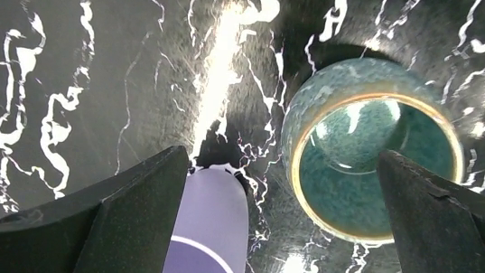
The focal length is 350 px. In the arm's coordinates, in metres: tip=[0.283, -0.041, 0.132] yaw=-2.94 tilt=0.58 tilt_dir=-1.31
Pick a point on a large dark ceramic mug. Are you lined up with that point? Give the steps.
Large dark ceramic mug: at (370, 94)
Where the gripper would land: (290, 92)
Gap right in the image ≈ 0.043 m
Gap up in the image ≈ 0.020 m
Image right, in the arm's axes = (cos(yaw), sin(yaw)) = (cos(-2.94), sin(-2.94)) = (-0.980, -0.200)
Image up, in the arm's axes = (-sin(yaw), cos(yaw)) = (0.200, -0.980)
Move = gap right × image right + gap up × image up = 0.043 × (-0.980, -0.200) + 0.020 × (0.200, -0.980) = (-0.038, -0.028) m
Target = tip + move = (0.283, -0.041) + (-0.038, -0.028) = (0.245, -0.069) m
Length of the move = √((-0.038)² + (-0.028)²) = 0.047 m
Lined up (within 0.02 m)? 0.047 ≥ 0.02, so no
